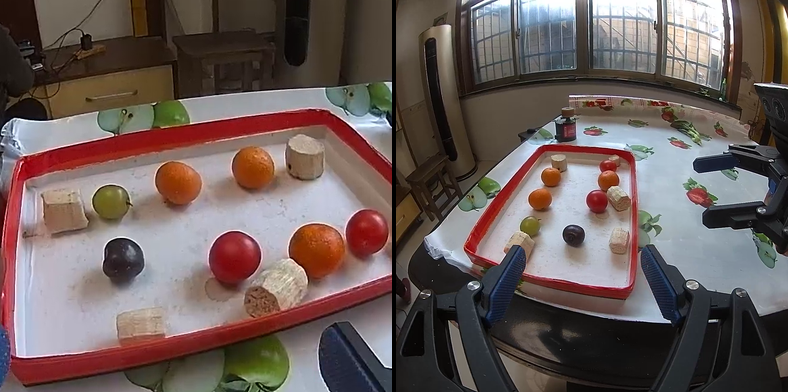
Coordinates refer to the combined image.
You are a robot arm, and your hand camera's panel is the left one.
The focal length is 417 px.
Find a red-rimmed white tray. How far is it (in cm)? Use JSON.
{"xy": [219, 338], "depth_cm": 21.1}
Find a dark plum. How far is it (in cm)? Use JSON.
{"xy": [123, 258], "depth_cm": 25.8}
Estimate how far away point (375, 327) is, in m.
0.227
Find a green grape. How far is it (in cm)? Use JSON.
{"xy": [110, 202], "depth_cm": 30.5}
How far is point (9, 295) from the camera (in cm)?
23.2
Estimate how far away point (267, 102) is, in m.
0.427
